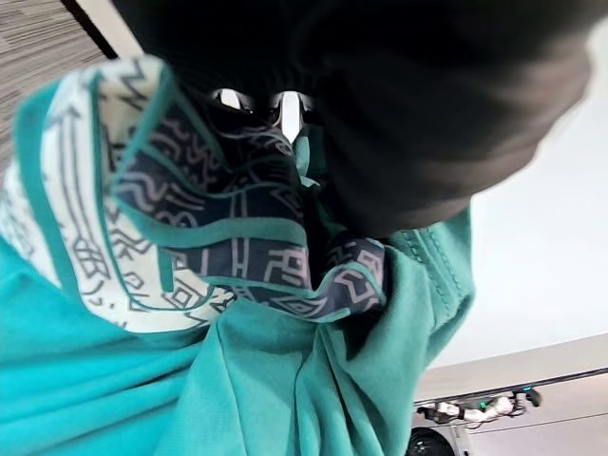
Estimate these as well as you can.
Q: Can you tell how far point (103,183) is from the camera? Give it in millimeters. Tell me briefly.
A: Roughly 65 mm.
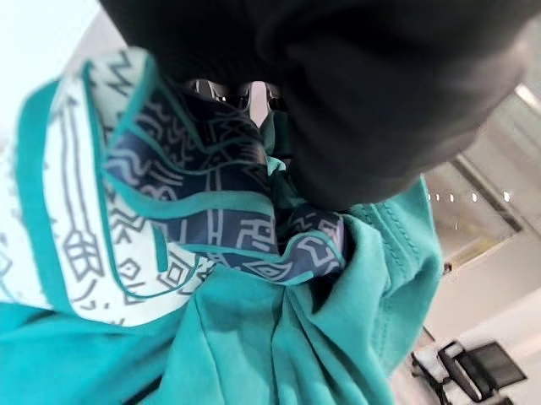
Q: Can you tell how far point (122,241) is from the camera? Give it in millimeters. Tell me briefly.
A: Roughly 85 mm.
